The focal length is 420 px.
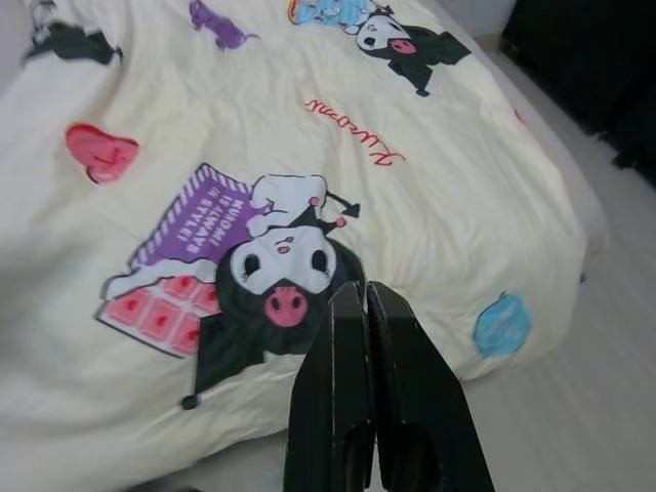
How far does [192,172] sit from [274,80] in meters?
0.205

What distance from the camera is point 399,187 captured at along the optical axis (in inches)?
19.41

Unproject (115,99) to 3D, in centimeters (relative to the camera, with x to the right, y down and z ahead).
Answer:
(-24.2, -16.6, 48.0)

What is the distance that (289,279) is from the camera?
1.312ft

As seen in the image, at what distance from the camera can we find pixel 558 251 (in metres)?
0.500

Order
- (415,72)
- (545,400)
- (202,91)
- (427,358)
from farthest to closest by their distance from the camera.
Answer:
(545,400)
(415,72)
(202,91)
(427,358)

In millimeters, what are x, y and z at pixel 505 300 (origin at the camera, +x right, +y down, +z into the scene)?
(212, 67, 486)

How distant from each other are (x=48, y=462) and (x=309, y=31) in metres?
0.625

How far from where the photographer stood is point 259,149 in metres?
0.477

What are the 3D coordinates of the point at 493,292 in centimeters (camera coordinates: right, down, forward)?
(19.4, 5.6, 47.8)

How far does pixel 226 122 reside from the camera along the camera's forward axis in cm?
49.5

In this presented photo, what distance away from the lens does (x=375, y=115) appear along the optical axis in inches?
21.90

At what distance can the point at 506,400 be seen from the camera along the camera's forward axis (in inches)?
33.18

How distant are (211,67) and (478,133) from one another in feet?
1.223

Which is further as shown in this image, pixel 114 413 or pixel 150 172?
pixel 150 172

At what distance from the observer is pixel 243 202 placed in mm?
431

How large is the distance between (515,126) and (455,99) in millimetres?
93

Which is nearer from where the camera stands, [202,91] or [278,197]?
[278,197]

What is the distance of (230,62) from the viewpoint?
0.577m

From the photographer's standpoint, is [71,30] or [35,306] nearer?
[35,306]

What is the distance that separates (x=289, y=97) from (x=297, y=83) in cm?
3.8

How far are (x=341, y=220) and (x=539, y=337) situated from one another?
30.4 cm

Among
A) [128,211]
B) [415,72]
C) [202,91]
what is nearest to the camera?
[128,211]
